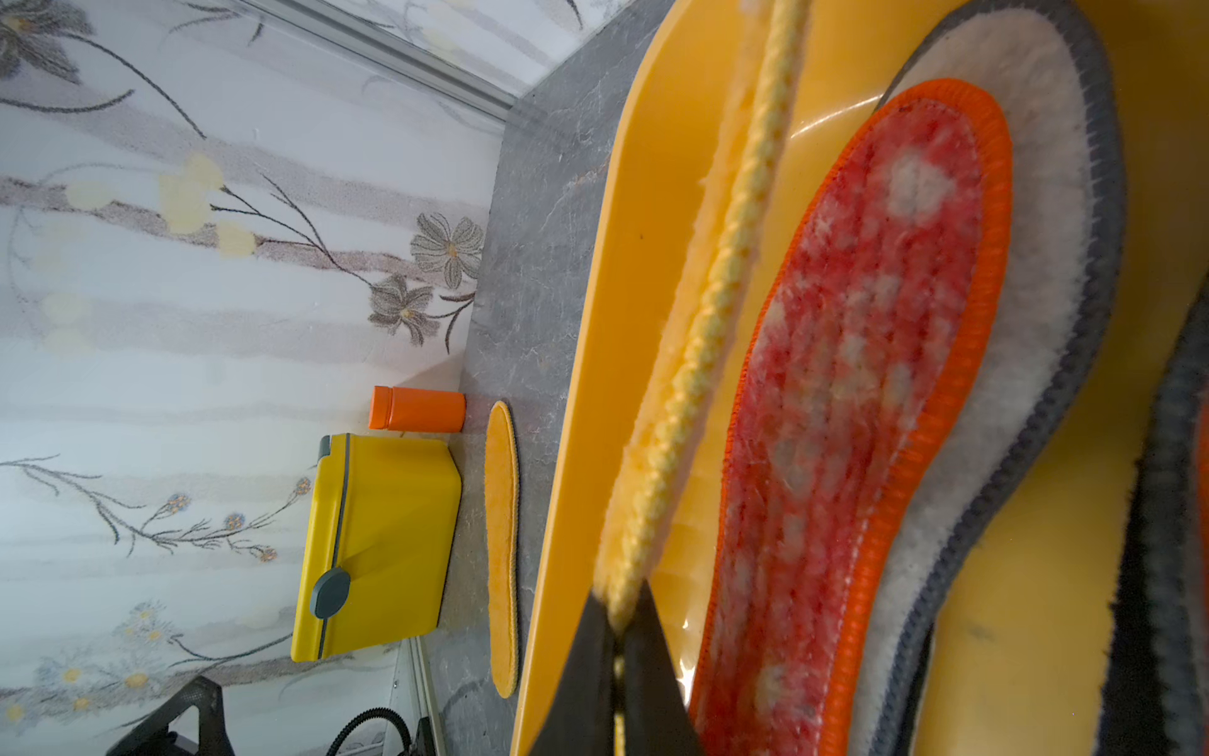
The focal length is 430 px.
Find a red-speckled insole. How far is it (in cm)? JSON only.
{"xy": [879, 308], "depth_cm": 11.5}
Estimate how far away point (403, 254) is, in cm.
62.2
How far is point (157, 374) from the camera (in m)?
0.513
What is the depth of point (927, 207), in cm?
10.8
